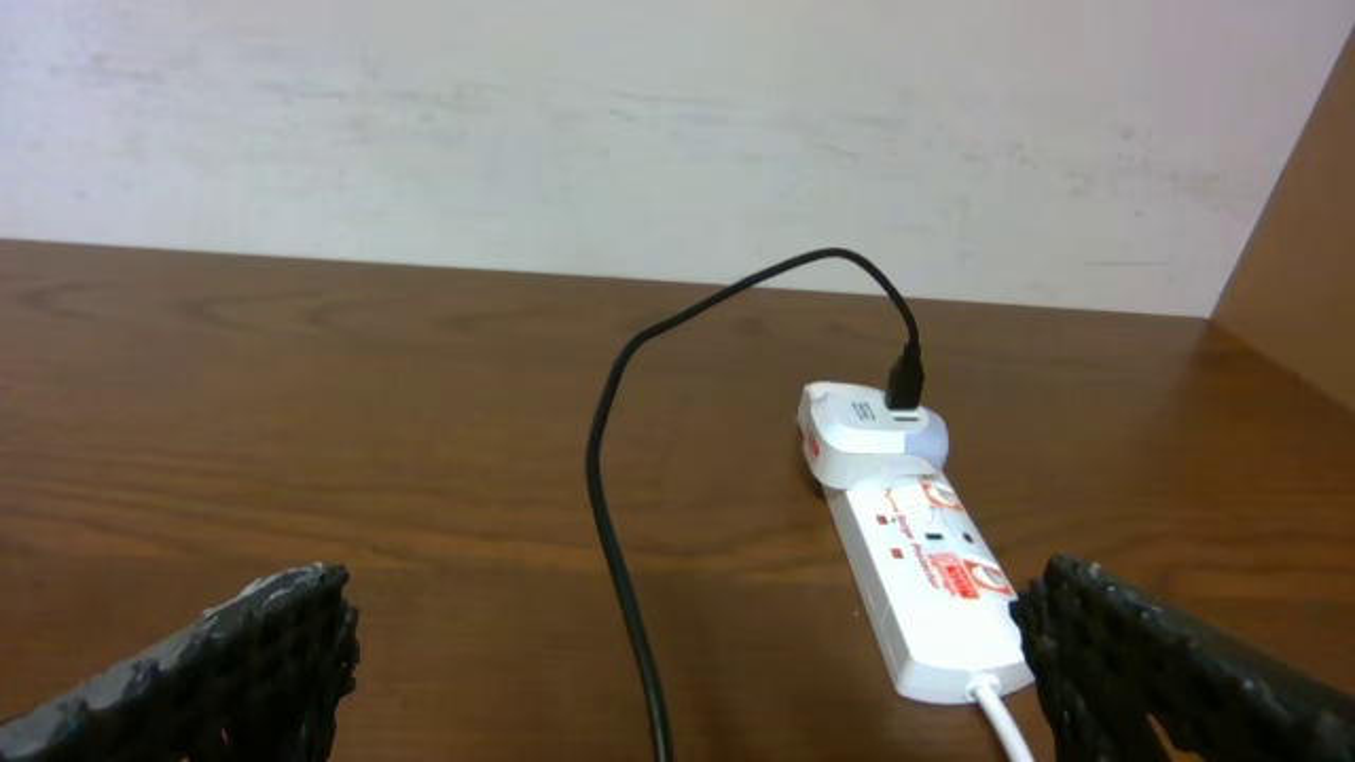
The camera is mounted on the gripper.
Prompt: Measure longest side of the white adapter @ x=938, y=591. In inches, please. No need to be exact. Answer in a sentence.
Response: The overall length of the white adapter @ x=938, y=591 works out to 6 inches.

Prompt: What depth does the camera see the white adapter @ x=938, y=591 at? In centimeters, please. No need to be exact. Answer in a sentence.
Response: The camera sees the white adapter @ x=938, y=591 at a depth of 30 centimeters.

